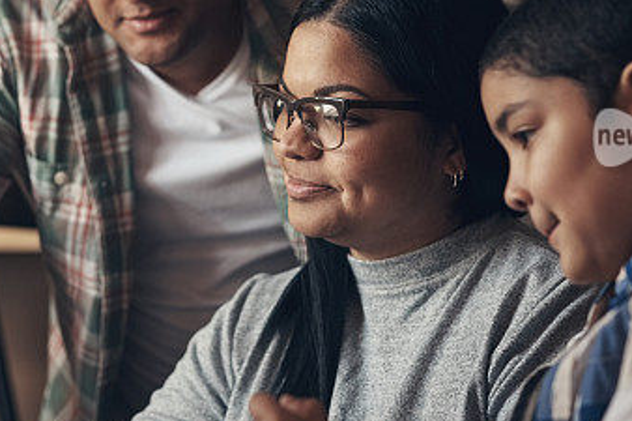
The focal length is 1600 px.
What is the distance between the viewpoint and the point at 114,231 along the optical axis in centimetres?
197

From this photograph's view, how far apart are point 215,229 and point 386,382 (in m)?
0.69

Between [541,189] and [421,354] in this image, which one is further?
[421,354]

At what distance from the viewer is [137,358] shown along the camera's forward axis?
6.72 feet

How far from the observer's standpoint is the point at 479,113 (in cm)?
139

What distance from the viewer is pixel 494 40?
1.04 m

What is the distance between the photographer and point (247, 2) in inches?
76.8

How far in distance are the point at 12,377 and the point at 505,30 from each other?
2.36m

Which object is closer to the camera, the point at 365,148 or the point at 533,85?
the point at 533,85

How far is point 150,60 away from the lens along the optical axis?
1863mm

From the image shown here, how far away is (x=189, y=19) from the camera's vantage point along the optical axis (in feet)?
6.04

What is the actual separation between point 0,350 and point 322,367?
5.50 feet

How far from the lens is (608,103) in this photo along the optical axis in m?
0.95

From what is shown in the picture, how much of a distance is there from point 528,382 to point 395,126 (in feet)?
0.82

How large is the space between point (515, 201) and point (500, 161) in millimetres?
401

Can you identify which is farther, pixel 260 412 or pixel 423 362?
pixel 423 362

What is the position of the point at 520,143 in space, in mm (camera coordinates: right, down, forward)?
(126, -42, 990)

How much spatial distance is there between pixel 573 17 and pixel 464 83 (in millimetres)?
405

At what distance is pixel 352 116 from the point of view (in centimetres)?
135

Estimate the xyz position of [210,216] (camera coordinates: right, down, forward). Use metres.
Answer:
(-0.13, 0.01, 2.00)

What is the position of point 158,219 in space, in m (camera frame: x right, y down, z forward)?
(-0.20, 0.01, 2.01)
